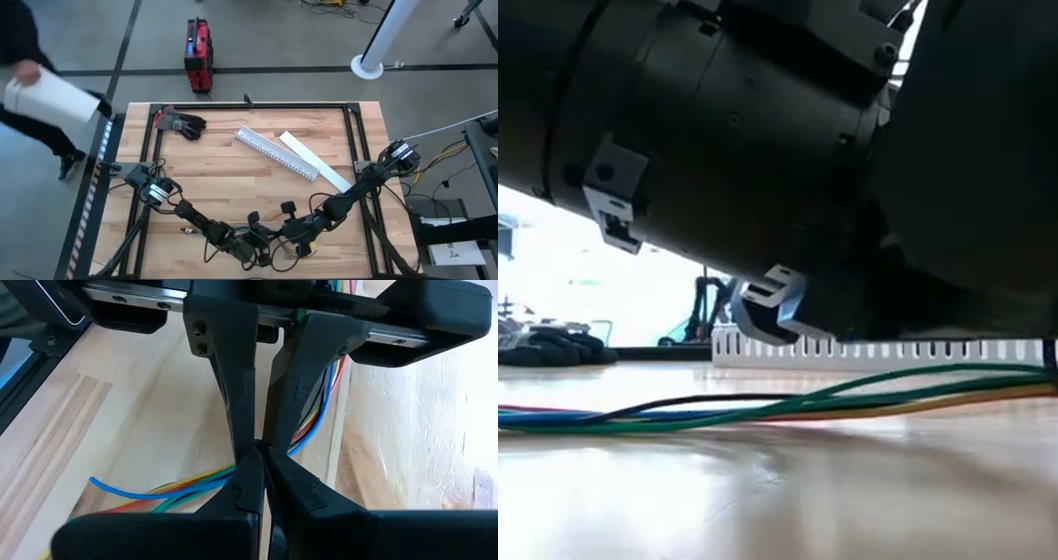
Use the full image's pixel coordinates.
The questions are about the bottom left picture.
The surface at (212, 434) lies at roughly 16 centimetres from the camera.
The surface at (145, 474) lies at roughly 15 centimetres from the camera.
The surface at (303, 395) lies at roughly 12 centimetres from the camera.
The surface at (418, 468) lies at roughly 16 centimetres from the camera.
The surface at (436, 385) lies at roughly 19 centimetres from the camera.
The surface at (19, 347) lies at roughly 17 centimetres from the camera.
